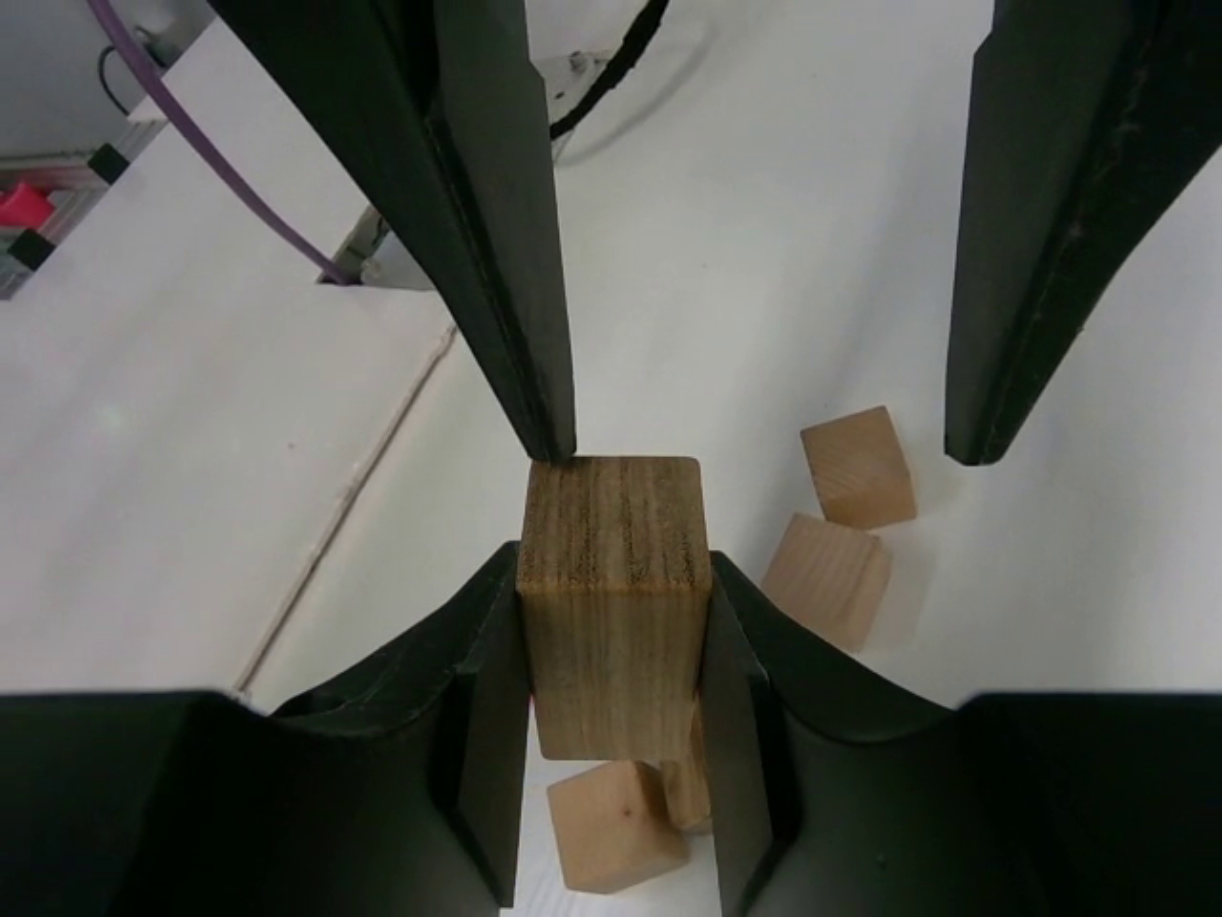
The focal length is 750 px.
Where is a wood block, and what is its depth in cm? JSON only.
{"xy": [613, 558], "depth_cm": 11.6}
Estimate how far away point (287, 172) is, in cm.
56.4
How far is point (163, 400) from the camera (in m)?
0.468
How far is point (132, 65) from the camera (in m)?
0.283
